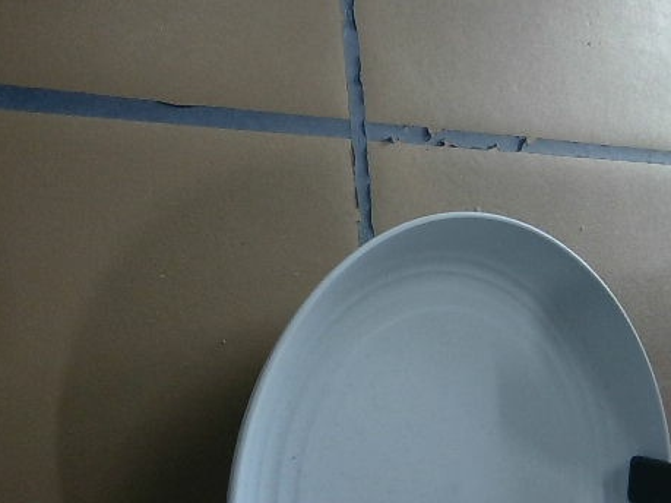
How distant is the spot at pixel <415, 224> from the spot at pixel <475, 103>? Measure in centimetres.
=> Approximately 15.5cm.
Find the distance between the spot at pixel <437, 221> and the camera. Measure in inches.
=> The camera is 11.1in from the spot at pixel <437, 221>.
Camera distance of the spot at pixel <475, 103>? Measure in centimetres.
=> Roughly 40.1cm from the viewpoint.
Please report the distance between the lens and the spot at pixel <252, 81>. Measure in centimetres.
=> It's roughly 32.0cm from the lens.
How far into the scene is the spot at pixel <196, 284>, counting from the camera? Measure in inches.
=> 11.6in or so.
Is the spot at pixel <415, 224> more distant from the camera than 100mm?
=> yes
